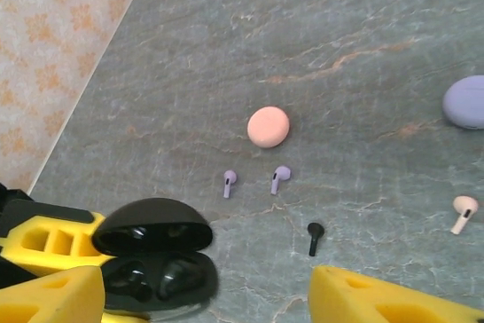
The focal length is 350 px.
Q1. Please report the distance between the fingertips and the lavender earbud located at 283,173.
A) 0.295 metres B) 0.146 metres
A1. A) 0.295 metres

